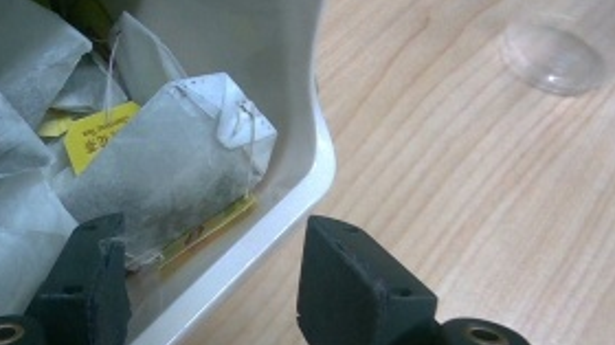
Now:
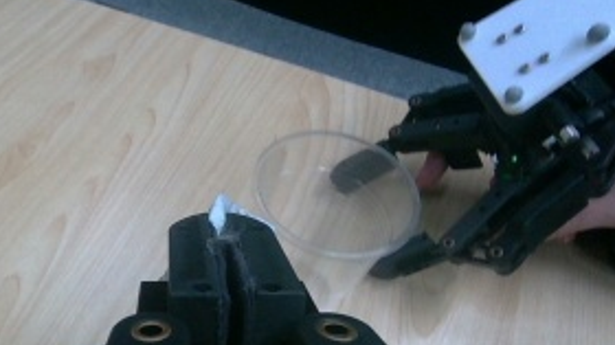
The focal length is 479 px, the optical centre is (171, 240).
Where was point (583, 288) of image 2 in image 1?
out of view
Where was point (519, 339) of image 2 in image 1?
out of view
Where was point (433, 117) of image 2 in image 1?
moved
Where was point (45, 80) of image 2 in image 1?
out of view
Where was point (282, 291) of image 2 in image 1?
on the gripper
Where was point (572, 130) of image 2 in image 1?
out of view
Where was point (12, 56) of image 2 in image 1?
out of view
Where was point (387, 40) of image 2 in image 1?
out of view
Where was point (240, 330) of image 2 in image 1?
on the gripper
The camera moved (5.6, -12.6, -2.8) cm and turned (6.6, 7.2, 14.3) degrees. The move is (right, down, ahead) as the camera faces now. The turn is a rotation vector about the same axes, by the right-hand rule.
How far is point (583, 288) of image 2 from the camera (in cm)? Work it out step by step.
Same point in image 1: out of view, so can't triangulate
Depth ≈ 27.8 cm
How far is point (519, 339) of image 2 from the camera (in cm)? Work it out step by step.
Same point in image 1: out of view, so can't triangulate
Depth ≈ 26.0 cm
